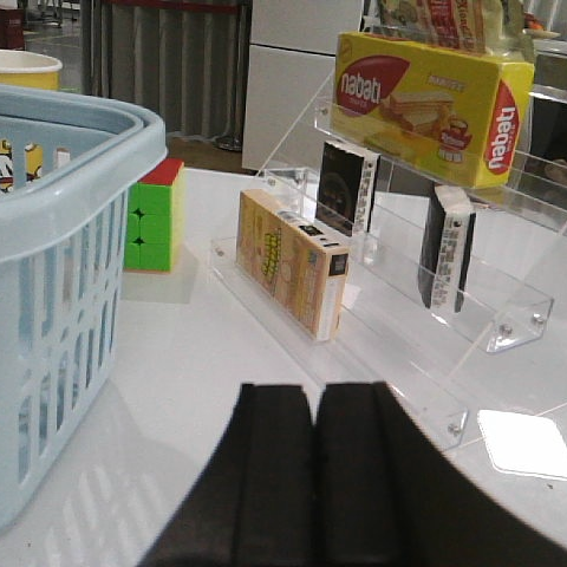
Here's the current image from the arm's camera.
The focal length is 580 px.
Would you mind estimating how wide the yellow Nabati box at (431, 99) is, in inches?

3.6 inches

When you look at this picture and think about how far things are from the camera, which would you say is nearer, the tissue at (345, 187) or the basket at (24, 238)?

the basket

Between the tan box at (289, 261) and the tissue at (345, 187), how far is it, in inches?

3.2 inches

